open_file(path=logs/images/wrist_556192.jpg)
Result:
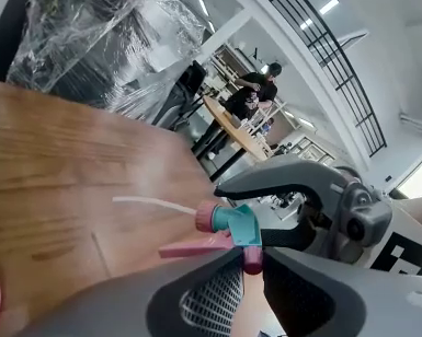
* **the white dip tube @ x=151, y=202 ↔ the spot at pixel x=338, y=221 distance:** 31.2 cm
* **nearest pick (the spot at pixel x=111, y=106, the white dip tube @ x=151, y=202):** the white dip tube @ x=151, y=202
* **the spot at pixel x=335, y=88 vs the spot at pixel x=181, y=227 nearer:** the spot at pixel x=181, y=227
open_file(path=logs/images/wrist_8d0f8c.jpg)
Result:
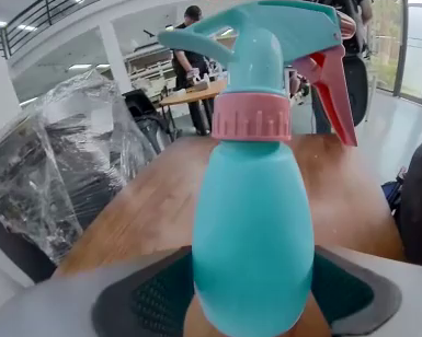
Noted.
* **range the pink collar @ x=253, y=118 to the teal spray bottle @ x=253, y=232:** 4.0 cm
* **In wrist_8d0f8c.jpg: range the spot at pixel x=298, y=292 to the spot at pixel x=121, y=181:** 62.1 cm
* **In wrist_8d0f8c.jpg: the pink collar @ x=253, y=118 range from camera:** 5.3 cm
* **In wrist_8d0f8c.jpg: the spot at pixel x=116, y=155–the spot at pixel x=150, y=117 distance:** 90.4 cm
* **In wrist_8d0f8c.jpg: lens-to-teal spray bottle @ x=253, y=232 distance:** 5.6 cm
